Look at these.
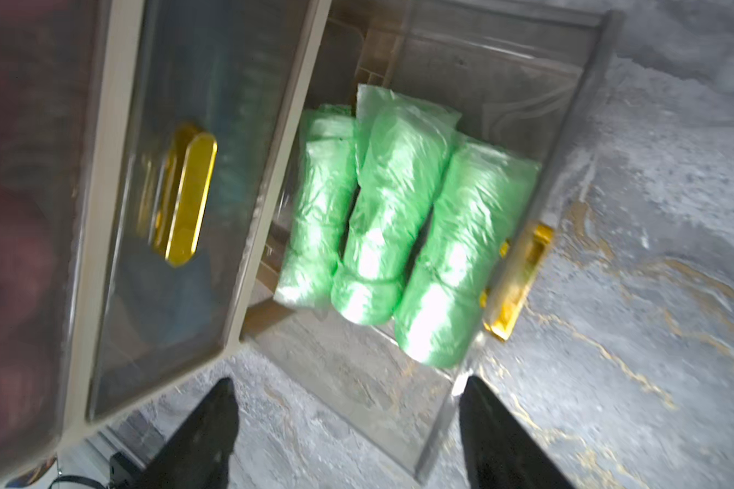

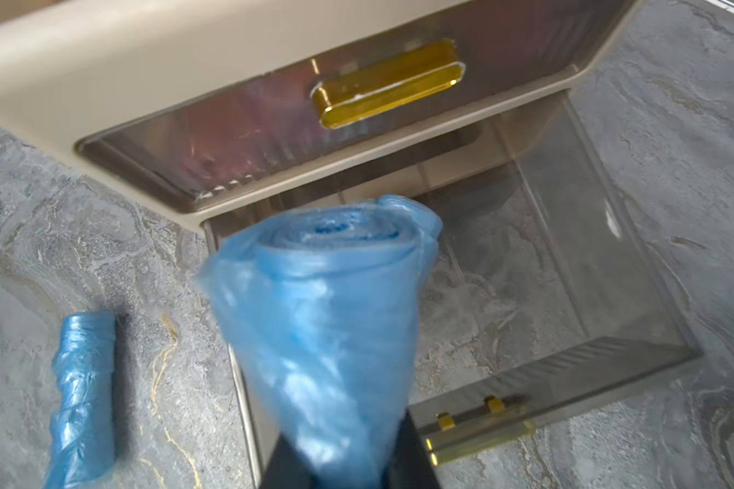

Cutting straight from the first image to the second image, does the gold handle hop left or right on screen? Right
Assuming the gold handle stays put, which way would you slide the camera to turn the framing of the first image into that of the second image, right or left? Left
